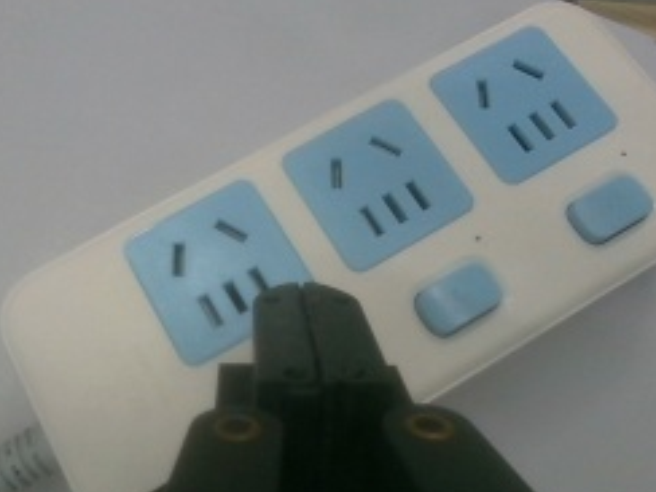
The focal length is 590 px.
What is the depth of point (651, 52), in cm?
17.7
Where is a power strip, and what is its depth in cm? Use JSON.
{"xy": [493, 189], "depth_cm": 13.5}
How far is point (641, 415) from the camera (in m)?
0.15
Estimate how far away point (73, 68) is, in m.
0.18
